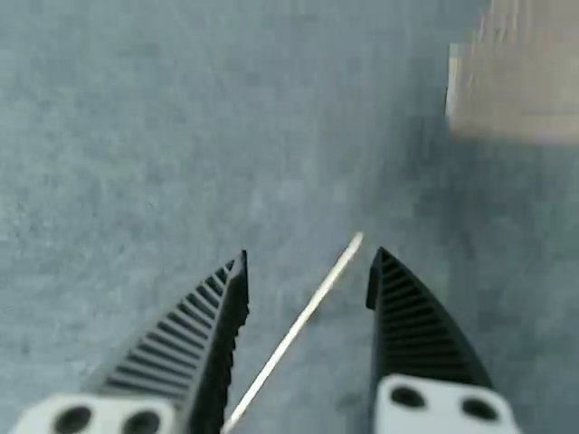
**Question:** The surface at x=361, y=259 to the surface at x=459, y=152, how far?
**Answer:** Around 10.2 cm.

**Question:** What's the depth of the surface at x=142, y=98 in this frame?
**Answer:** Its depth is about 32.4 cm.

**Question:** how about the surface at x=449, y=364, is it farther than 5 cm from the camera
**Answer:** yes

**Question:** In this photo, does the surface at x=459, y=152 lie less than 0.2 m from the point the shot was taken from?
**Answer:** no

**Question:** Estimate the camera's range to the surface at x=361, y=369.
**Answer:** The camera is 28.0 cm from the surface at x=361, y=369.

